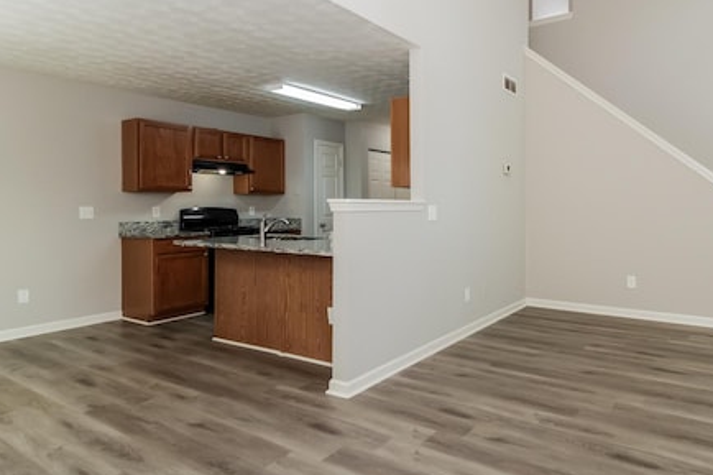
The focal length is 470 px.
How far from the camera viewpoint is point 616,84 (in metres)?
5.80

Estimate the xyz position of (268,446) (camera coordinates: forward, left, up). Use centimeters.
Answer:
(260, 43, -108)

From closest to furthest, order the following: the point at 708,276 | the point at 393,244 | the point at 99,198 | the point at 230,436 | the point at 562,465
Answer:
the point at 562,465 → the point at 230,436 → the point at 393,244 → the point at 708,276 → the point at 99,198

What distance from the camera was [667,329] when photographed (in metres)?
4.40

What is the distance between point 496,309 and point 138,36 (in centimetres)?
416

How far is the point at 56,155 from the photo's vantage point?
5.27 meters

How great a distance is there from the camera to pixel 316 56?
419 cm

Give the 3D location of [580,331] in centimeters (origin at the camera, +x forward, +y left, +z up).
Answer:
(447, -224, -93)

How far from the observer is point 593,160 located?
5.06 m

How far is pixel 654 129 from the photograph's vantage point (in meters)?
5.52

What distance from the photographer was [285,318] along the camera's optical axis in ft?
13.7

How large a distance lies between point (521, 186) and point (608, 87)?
1979 millimetres

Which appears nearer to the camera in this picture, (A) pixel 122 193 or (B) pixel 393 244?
(B) pixel 393 244

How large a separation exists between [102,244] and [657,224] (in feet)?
19.9

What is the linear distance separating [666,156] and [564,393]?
10.2 ft

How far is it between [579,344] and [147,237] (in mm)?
4620

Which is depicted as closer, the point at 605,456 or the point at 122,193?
the point at 605,456

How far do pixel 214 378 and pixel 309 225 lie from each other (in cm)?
403

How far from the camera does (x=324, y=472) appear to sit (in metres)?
2.31

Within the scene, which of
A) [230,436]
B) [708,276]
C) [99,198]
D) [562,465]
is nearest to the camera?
[562,465]

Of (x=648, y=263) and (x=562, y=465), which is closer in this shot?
(x=562, y=465)

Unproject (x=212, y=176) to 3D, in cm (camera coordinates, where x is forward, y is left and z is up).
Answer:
(676, 191, 85)

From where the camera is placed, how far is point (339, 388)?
10.6 ft
